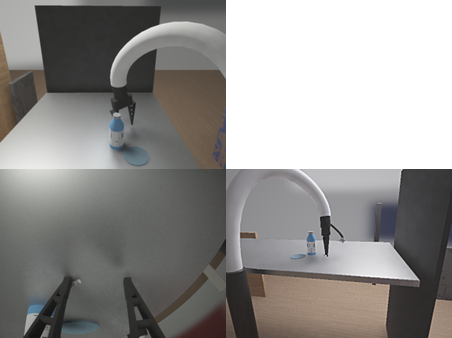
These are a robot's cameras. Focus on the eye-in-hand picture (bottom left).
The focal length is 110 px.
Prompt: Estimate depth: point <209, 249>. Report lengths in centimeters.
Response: ~15.9 centimeters

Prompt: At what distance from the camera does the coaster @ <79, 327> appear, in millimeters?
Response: ~198 millimeters

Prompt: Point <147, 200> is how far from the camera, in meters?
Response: ~0.085 meters

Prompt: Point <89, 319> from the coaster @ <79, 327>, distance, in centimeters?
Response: ~4.3 centimeters

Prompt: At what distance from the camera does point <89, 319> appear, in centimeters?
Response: ~18.7 centimeters

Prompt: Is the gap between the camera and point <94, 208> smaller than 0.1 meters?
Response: yes

